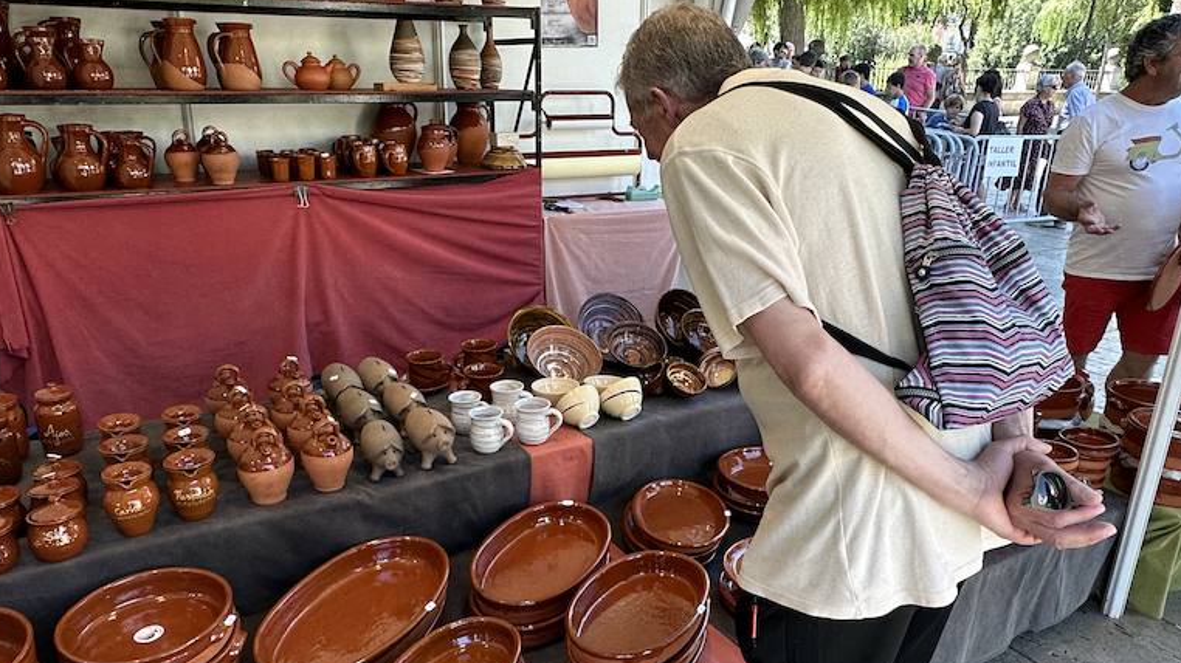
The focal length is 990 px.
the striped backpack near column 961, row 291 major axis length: 38 cm
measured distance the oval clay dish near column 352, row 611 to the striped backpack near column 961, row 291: 110 cm
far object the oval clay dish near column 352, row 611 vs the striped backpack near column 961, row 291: The oval clay dish
